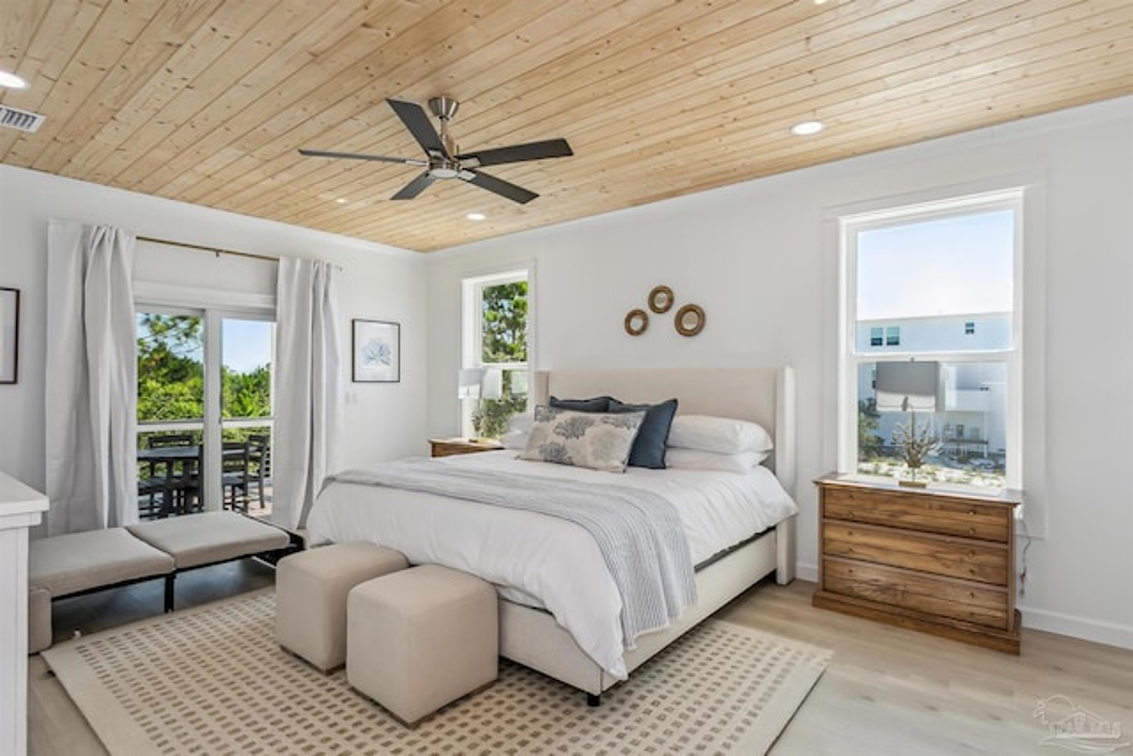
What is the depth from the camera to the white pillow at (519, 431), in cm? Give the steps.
Edges: (526, 411), (511, 450)
Actual size parallel to the image plane ≈ 31.8 cm
Size in the image = sqrt((526 - 511)^2 + (450 - 411)^2) = 42 px
Focal length ≈ 620 px
Depth = focal length * actual size / size in the image = 620 * 31.8 / 42 = 469.4 cm
